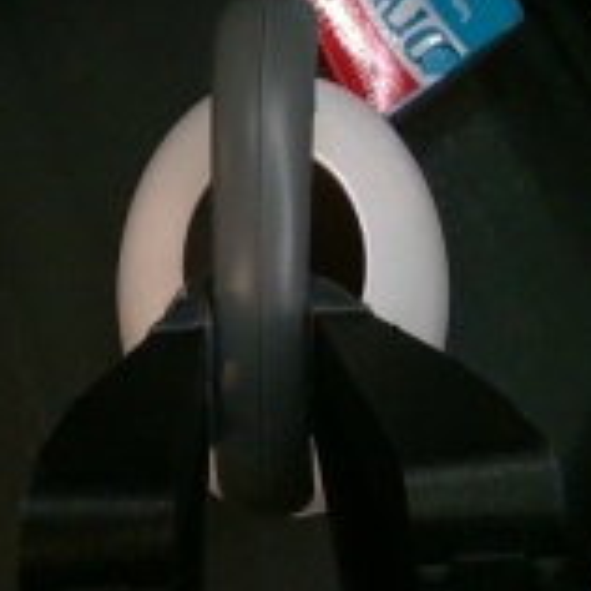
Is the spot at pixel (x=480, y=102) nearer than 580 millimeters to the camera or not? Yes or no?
Yes
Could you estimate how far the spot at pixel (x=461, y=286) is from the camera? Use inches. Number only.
10.3
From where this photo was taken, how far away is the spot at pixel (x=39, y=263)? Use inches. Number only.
10.2
